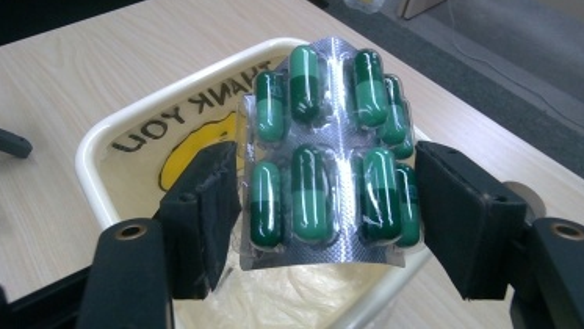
How wide do my fingers need to spread to hold the silvery printed blister pack near x=324, y=137 in mm?
=> 48 mm
Quick one: depth of the silvery printed blister pack near x=324, y=137 in mm?
=> 89 mm
